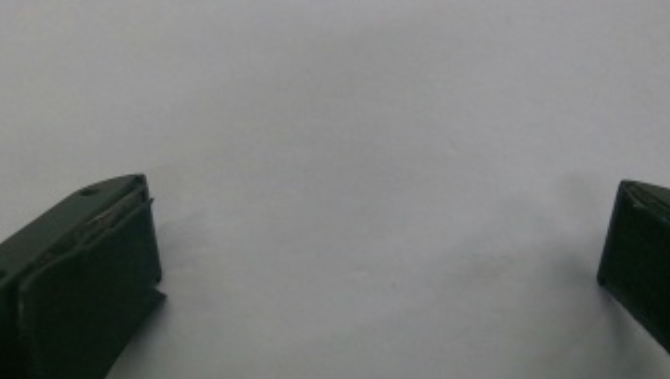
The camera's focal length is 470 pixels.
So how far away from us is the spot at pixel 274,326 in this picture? approximately 10.0cm
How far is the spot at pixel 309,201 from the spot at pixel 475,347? approximately 4.9cm
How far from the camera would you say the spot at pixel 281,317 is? approximately 10.1cm
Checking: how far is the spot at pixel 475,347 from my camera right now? approximately 9.9cm
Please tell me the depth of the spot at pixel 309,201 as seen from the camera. approximately 11.1cm
